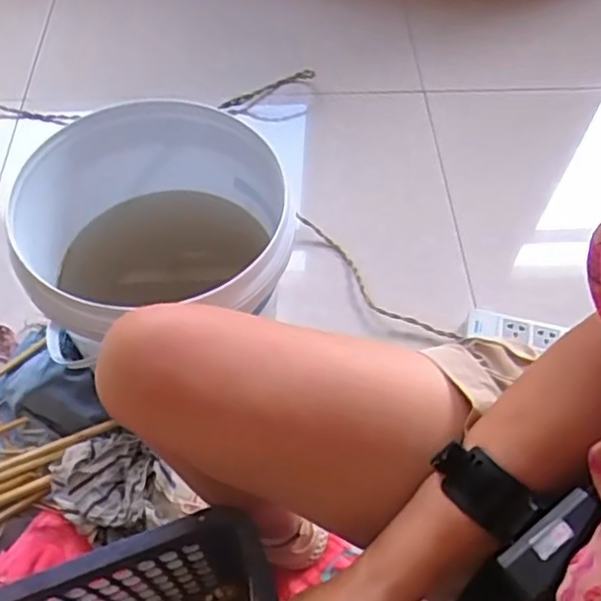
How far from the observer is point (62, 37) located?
64.02 inches

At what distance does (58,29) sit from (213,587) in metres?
1.460

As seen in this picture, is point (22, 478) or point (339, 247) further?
point (339, 247)

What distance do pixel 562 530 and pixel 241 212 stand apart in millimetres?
611

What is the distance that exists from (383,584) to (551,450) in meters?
0.129

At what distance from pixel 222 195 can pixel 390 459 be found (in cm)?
51.6

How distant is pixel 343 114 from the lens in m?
1.312

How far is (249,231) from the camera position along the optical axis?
898 millimetres

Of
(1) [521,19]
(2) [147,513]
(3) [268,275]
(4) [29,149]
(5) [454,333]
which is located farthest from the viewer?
(1) [521,19]

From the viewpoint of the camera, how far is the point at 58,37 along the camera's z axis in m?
1.635

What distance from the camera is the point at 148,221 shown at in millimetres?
881

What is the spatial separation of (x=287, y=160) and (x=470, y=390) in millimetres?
1045

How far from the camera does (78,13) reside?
1.535 metres

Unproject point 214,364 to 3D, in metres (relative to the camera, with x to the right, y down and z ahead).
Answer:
(-0.053, 0.040, 0.384)

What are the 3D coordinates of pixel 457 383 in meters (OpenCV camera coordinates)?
(0.111, 0.058, 0.441)

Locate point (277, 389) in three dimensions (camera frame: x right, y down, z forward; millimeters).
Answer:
(-14, 56, 395)

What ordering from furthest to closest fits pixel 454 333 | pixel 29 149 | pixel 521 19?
pixel 521 19 > pixel 29 149 > pixel 454 333

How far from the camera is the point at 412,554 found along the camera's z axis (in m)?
0.375

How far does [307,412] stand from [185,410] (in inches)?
3.04

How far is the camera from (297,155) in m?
1.389

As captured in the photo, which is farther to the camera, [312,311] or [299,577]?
[312,311]

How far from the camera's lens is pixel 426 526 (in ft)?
1.244
